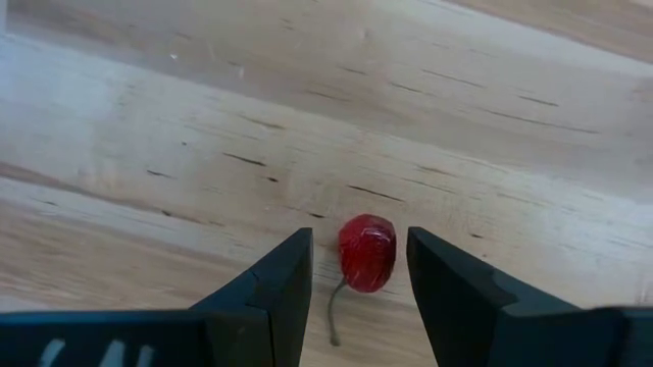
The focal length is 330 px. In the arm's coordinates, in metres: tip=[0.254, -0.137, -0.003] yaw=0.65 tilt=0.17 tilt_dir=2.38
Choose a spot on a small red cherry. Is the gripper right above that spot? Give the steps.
Small red cherry: pixel (368, 253)
Where the gripper would land: (364, 241)
Offset right in the picture: about 0.001 m
Offset up in the picture: about -0.002 m
Picture right, in the arm's axes = (cos(yaw), sin(yaw)) = (cos(0.65), sin(0.65)) = (0.796, 0.605)
Picture up, in the arm's axes = (-sin(yaw), cos(yaw)) = (-0.605, 0.796)
Move = offset right * picture right + offset up * picture up = 0.001 * (0.796, 0.605) + (-0.002) * (-0.605, 0.796) = (0.002, -0.001) m
Goal = tip + move = (0.254, -0.137) + (0.002, -0.001) = (0.256, -0.138) m
Length of the move = sqrt(0.002^2 + (-0.001)^2) = 0.002 m
Lined up (within 0.02 m)? 0.002 < 0.02, so yes
